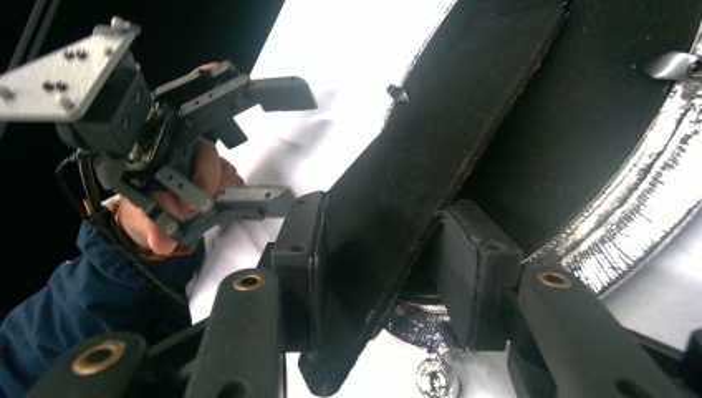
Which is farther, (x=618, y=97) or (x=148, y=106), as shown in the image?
(x=148, y=106)

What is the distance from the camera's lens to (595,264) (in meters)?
0.08

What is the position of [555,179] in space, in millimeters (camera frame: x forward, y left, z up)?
(86, -50, 5)

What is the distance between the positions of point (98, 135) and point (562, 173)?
21.6 centimetres

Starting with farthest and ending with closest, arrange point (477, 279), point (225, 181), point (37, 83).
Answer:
point (225, 181), point (37, 83), point (477, 279)

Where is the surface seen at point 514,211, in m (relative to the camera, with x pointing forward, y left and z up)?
(0.092, -0.042, -0.003)

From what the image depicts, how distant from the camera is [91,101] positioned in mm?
181

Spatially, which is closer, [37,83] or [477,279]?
[477,279]

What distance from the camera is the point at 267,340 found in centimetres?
5.3

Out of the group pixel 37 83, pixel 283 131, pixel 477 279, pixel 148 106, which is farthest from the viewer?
pixel 283 131

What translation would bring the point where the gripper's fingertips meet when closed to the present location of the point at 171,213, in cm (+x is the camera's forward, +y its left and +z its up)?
(9.5, 11.2, 0.1)

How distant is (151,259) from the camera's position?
288 millimetres

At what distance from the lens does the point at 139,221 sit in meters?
0.25

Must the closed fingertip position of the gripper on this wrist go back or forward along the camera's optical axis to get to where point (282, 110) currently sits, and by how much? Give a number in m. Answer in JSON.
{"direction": "forward", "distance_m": 0.134}

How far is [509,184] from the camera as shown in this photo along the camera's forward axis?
0.10 m

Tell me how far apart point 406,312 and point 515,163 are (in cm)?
5.1

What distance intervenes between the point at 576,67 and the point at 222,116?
207 mm

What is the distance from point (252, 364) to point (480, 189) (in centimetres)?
7.9

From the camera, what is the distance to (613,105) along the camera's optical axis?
8.2cm

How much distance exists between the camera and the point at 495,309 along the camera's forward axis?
0.07 metres

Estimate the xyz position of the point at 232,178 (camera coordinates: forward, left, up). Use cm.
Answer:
(26.5, 8.6, 1.6)

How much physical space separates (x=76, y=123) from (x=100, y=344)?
17.2 centimetres

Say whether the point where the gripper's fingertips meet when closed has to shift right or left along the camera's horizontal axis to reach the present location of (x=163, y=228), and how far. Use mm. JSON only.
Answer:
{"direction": "left", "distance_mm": 112}

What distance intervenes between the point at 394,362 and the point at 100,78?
0.640 feet

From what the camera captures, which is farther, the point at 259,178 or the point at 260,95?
the point at 259,178

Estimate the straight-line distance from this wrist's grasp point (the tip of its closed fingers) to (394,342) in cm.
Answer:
4.7

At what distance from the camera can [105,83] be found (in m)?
0.19
